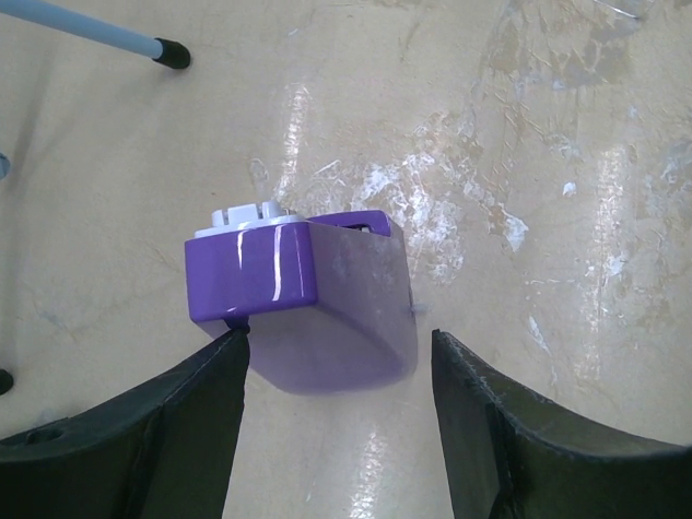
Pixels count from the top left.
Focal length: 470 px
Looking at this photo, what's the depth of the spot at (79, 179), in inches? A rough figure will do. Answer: 15 in
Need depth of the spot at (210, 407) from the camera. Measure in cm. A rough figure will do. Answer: 11 cm
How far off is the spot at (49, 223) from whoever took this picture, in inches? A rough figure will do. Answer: 15 in
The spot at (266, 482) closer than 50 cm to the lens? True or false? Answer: true
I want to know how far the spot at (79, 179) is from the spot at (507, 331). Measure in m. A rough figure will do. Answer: 0.34 m
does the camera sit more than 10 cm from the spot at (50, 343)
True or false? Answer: true
